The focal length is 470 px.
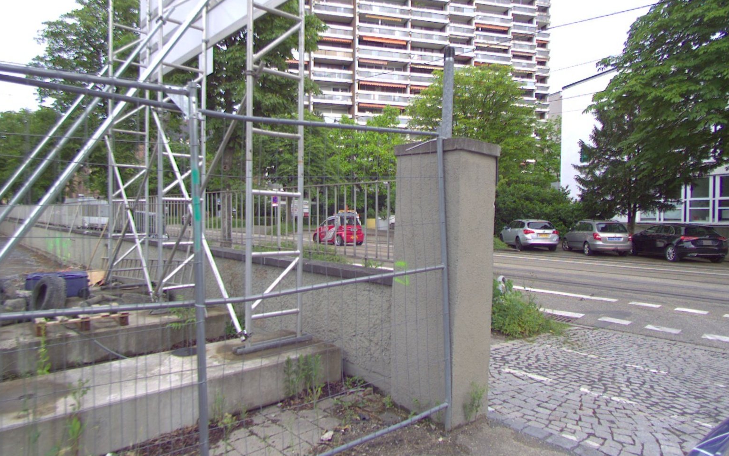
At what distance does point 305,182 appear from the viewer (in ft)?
13.6

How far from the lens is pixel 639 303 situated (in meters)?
9.35

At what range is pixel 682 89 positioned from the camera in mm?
16718

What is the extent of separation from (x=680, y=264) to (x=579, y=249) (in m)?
6.17

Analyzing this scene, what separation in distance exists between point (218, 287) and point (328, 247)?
214cm

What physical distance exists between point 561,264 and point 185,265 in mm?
13180

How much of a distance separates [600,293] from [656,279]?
3.07 m

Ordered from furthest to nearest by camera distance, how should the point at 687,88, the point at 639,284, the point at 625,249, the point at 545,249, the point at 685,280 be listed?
the point at 545,249 → the point at 625,249 → the point at 687,88 → the point at 685,280 → the point at 639,284

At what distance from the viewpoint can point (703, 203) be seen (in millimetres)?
31643

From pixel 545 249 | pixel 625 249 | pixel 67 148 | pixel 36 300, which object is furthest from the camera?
pixel 67 148

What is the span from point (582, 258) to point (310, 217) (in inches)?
681

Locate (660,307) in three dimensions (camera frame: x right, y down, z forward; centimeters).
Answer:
(537, 139, 901)

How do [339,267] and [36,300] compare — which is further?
[36,300]

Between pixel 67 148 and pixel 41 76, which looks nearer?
pixel 41 76

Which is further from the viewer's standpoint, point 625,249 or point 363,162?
point 363,162

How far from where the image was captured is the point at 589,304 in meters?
9.28

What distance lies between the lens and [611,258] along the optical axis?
19.4 meters

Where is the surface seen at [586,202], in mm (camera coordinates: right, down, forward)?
(11968, -1347, 26329)

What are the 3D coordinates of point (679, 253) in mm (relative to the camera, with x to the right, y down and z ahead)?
(11597, 869, 18289)

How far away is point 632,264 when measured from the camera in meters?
16.7

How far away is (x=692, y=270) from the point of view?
15175 millimetres

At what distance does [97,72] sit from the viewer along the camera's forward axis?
1846 millimetres

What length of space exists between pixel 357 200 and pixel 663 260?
1854 cm
